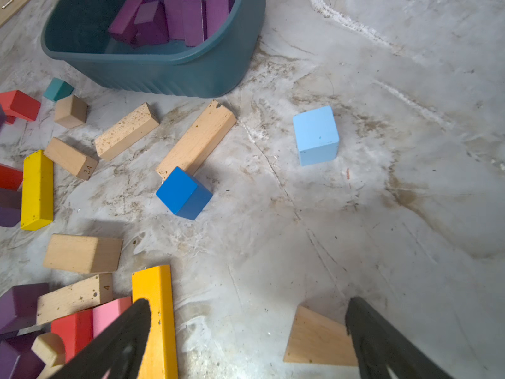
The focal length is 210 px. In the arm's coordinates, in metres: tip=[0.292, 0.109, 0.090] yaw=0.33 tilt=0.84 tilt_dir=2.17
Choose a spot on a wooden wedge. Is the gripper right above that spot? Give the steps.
Wooden wedge: pixel (315, 338)
Going straight down, the gripper lands at: (278, 292)
Gap right in the picture ~ 0.026 m
Gap up in the picture ~ -0.020 m
Picture right, in the arm's axes = (cos(yaw), sin(yaw)) = (cos(0.33), sin(0.33)) = (0.946, 0.324)
Picture up, in the arm's axes = (-sin(yaw), cos(yaw)) = (-0.324, 0.946)
Move = gap right * picture right + gap up * picture up = 0.026 * (0.946, 0.324) + (-0.020) * (-0.324, 0.946) = (0.031, -0.010) m
Target = tip + move = (0.292, 0.109) + (0.031, -0.010) = (0.323, 0.099) m
Distance to move = sqrt(0.031**2 + (-0.010)**2) = 0.033 m
Lined up (within 0.02 m)? 0.033 >= 0.02, so no
